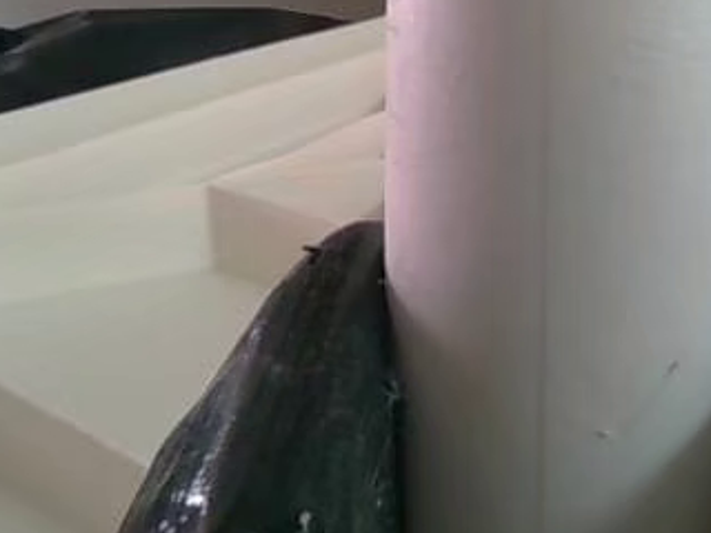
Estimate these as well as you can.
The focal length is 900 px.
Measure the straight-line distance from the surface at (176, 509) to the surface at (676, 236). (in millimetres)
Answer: 39 mm.
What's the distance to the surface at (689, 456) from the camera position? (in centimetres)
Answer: 6.7 cm.
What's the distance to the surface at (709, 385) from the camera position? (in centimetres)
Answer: 6.6 cm.
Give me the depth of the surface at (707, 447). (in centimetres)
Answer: 6.7 cm.
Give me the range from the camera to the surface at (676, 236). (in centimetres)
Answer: 6.4 cm.
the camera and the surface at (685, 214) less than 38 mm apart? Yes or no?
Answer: No.
